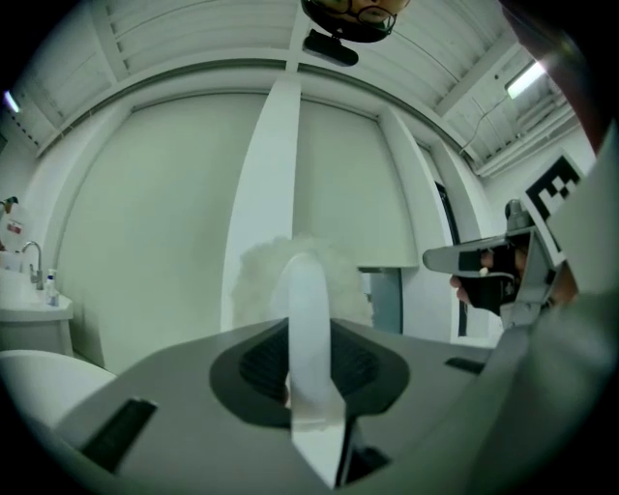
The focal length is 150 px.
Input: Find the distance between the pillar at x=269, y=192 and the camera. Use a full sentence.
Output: Looking through the camera, the pillar at x=269, y=192 is about 47.9 centimeters away.
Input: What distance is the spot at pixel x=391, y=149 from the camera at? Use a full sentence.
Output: Relative to the camera, the spot at pixel x=391, y=149 sits at a depth of 96.8 centimeters.
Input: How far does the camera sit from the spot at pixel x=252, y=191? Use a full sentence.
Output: The spot at pixel x=252, y=191 lies at roughly 46.6 centimeters from the camera.
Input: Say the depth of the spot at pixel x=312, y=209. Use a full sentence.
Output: From where the picture was taken, the spot at pixel x=312, y=209 is about 68.6 centimeters away.
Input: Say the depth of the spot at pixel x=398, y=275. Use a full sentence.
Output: The camera sees the spot at pixel x=398, y=275 at a depth of 89.2 centimeters.
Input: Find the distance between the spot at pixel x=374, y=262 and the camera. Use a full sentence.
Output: The photo places the spot at pixel x=374, y=262 at a depth of 69.7 centimeters.
